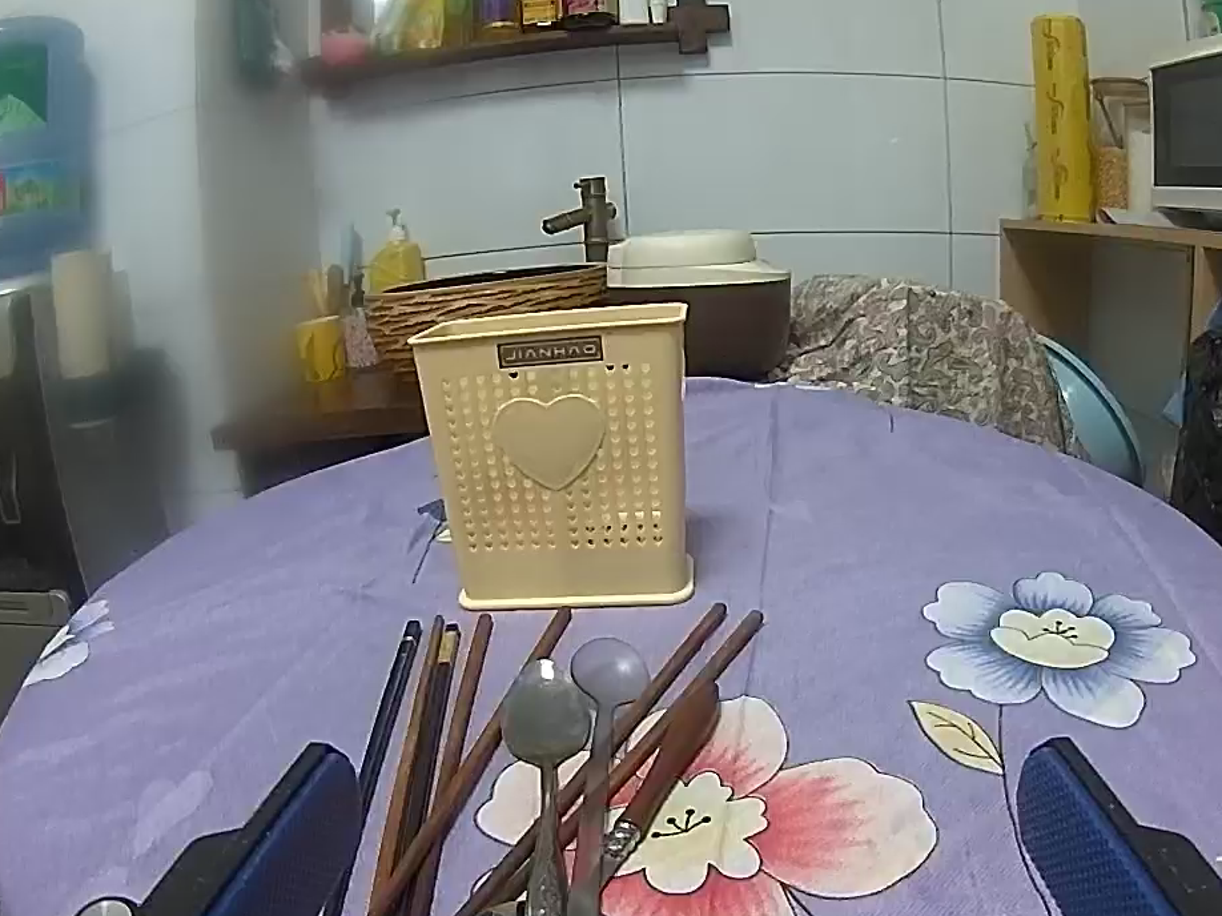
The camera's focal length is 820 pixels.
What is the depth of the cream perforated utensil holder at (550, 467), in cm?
42.8
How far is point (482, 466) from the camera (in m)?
0.414
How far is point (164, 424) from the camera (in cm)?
107.5
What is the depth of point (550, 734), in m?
0.317
